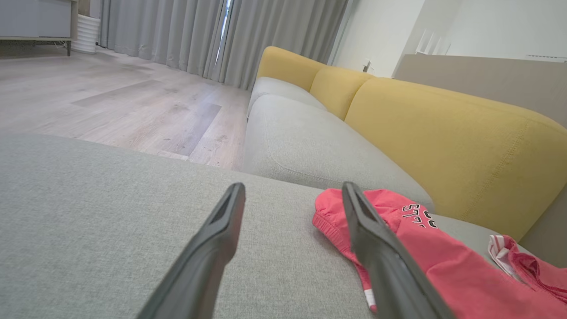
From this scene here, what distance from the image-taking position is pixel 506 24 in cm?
132.3

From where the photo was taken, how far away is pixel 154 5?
10.283 feet

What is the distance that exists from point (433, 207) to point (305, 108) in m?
0.822

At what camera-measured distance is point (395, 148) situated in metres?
1.062

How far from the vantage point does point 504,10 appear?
1358mm

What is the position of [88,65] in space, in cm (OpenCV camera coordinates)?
(-173.3, -84.0, 220.7)

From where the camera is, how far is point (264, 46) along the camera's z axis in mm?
3416

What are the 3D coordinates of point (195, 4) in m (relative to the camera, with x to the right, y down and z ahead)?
(-1.118, -1.965, 3.177)

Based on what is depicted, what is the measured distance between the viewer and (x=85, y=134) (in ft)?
3.697

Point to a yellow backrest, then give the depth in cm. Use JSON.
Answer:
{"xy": [447, 145], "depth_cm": 80.4}

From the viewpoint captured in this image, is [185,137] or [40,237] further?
[185,137]

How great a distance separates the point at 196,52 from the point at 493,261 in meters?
3.724

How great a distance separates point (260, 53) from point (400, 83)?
8.518 feet

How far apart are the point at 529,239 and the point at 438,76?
989mm

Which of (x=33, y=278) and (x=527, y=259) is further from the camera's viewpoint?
(x=527, y=259)

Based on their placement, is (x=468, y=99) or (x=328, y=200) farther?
(x=468, y=99)

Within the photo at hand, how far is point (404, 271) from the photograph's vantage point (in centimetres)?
6.2

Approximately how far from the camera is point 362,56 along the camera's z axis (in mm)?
2421
